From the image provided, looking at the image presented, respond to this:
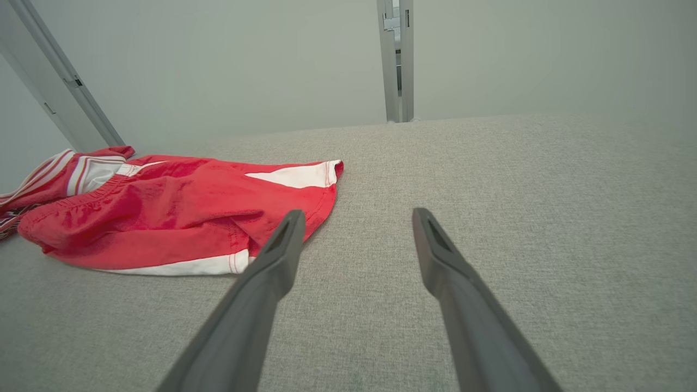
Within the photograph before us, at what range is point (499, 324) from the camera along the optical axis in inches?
2.50

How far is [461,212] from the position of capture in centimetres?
25.4

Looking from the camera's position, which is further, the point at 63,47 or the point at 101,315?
the point at 63,47

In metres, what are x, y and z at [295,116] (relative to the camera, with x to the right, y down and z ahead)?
(-0.158, -0.237, 0.809)

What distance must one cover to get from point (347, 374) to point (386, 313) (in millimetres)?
47

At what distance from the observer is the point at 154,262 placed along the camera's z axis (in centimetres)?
25.1

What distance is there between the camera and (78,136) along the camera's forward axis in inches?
33.24

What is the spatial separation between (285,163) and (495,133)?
29.9 cm

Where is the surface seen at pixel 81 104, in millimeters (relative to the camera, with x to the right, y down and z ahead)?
(-907, -308, 871)

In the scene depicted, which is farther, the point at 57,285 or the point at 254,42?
the point at 254,42

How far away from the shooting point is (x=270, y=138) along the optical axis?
0.482 m

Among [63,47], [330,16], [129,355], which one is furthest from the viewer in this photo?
[63,47]

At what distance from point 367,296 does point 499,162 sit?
0.733 ft

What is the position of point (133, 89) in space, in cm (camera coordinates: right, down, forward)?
(-68.2, -33.6, 82.7)

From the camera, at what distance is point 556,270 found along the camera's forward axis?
0.197 m

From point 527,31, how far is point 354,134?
506 mm

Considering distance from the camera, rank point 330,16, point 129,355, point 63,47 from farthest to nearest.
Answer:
point 63,47 → point 330,16 → point 129,355

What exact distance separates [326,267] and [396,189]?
0.385 ft

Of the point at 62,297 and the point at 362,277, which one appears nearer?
the point at 362,277

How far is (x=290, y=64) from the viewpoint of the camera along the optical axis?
2.359 feet

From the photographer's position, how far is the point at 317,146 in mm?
412

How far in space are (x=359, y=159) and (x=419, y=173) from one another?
0.084 meters

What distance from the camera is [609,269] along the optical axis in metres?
0.191
